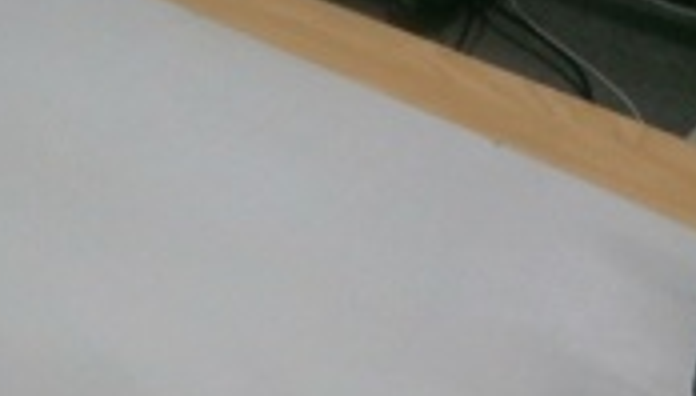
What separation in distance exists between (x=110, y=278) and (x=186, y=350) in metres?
0.049

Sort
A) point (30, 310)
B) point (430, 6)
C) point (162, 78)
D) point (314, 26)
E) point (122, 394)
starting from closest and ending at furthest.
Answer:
point (122, 394) → point (30, 310) → point (162, 78) → point (314, 26) → point (430, 6)

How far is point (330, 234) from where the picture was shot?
15.05 inches

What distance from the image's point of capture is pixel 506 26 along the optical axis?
6.213 ft

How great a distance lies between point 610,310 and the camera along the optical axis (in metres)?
0.366

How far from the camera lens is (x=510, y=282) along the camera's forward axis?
371 mm

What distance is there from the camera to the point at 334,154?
0.427 m

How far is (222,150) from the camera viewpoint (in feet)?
1.378

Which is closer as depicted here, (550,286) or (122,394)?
(122,394)

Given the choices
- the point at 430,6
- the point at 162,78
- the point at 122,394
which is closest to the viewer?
the point at 122,394

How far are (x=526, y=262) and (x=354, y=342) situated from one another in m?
0.088

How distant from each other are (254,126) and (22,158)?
4.58 inches

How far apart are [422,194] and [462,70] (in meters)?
0.153

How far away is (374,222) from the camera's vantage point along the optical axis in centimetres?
39.2

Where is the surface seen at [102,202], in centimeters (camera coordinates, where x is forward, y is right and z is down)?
(38.1, -11.1, 0.2)

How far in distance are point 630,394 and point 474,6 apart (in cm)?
159.9

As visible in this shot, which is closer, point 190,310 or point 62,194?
point 190,310

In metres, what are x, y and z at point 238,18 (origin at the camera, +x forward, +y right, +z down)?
(0.567, -0.073, -0.118)

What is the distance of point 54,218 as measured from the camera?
0.370 meters

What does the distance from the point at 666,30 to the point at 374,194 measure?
1.688m

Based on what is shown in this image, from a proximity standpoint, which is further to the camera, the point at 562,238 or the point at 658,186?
the point at 658,186

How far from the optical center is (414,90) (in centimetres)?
51.6

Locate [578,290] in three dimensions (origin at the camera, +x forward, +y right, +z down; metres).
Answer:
(0.372, 0.090, 0.037)
